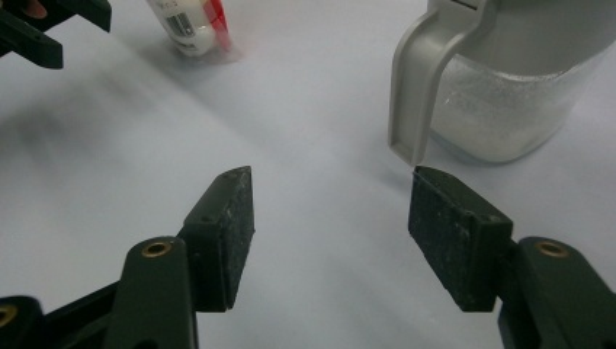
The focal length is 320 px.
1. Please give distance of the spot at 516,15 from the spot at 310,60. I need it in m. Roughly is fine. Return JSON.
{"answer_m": 0.18}
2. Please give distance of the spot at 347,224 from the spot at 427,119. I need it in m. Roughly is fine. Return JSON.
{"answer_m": 0.07}
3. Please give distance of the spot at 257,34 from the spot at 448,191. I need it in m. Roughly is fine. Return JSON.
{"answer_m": 0.28}
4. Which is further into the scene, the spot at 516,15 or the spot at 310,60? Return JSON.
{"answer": "spot at 310,60"}
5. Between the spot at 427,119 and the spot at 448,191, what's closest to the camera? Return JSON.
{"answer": "spot at 448,191"}
